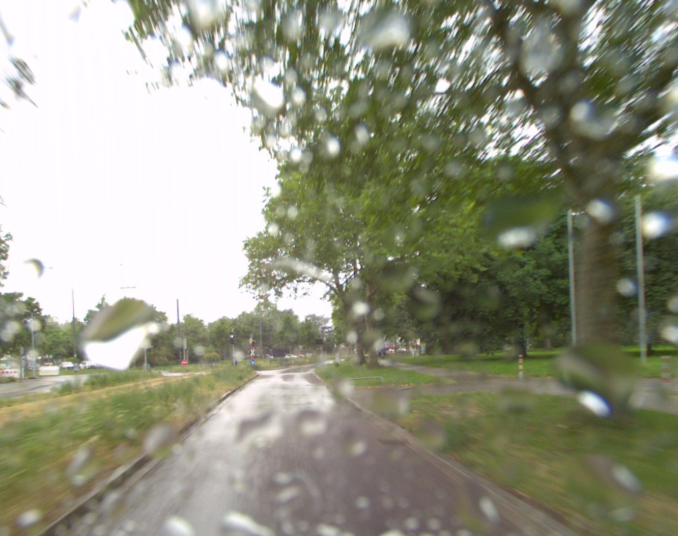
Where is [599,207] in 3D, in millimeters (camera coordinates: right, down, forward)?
(3615, -777, 7809)

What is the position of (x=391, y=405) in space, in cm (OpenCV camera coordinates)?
(128, 351, 1260)

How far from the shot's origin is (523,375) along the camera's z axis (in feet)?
69.0

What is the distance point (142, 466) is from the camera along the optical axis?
6269mm

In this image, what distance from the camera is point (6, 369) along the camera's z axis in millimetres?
47803

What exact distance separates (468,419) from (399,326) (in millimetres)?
72091

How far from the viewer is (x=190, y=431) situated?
9.68 metres

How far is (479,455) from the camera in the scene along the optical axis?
6.59 meters

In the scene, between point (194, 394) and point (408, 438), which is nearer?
point (408, 438)

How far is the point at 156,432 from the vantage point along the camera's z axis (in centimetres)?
804

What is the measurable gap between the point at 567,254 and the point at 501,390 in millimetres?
22526

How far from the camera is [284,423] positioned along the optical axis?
1071cm

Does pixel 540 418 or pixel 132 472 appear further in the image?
pixel 540 418

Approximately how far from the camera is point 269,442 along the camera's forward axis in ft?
27.2

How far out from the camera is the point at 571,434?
744 cm

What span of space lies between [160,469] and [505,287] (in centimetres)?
3111

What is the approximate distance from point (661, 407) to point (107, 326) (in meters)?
61.9

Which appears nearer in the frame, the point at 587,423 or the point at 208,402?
the point at 587,423

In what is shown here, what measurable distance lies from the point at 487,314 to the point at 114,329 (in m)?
46.9

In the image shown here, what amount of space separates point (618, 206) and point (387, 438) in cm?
506

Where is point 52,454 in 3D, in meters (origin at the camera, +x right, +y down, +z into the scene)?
(-3.72, 2.34, 5.69)

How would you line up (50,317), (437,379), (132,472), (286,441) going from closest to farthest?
(132,472)
(286,441)
(437,379)
(50,317)

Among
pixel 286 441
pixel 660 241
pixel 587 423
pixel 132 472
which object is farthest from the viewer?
pixel 660 241
